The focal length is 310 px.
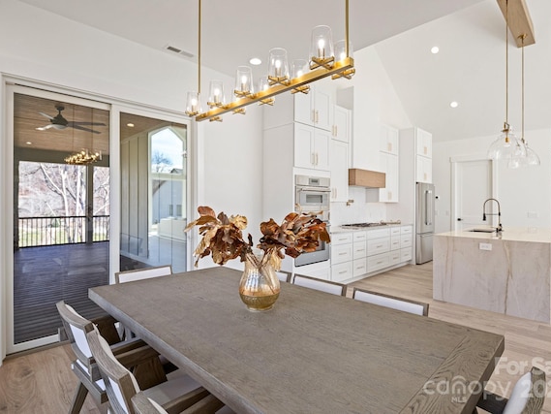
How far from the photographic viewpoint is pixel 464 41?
5494 mm

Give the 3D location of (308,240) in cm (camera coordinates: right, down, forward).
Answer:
(16, 16, 149)

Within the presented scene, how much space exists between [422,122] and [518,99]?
183 cm

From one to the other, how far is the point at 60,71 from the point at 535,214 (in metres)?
8.24

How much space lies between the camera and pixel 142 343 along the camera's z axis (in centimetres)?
165

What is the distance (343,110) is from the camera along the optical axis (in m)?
4.82

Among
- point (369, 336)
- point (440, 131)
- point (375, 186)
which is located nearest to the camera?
point (369, 336)

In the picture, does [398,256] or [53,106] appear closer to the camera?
[53,106]

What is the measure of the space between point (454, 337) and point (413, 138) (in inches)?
226

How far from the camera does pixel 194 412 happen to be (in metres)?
1.03

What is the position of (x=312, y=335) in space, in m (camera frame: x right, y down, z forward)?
(0.15, 0.53, 1.27)

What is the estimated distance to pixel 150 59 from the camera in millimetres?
3332

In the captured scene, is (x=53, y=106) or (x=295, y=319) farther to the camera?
(x=53, y=106)

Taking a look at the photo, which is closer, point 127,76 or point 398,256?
point 127,76

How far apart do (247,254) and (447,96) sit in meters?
6.77

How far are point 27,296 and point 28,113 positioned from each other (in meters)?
1.60

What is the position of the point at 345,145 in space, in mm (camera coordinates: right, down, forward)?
(1123, -978, 4909)

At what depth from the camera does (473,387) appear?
903mm

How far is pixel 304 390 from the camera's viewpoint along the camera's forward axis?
91cm

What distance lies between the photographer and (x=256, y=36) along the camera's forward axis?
10.1ft

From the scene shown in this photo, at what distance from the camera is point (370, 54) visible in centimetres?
621

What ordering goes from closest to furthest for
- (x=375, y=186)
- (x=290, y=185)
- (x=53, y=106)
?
(x=53, y=106) → (x=290, y=185) → (x=375, y=186)

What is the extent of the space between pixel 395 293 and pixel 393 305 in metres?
2.91
